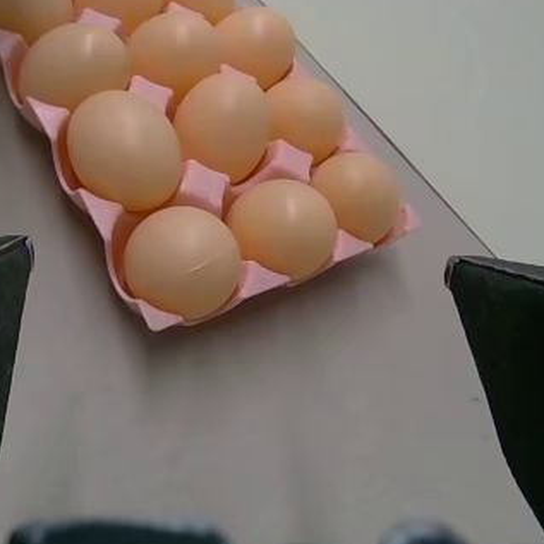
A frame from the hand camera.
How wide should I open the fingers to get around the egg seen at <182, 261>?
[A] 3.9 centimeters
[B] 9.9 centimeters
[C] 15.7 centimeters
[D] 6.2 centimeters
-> A
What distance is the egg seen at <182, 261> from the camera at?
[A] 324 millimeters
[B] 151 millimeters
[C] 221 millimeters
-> C
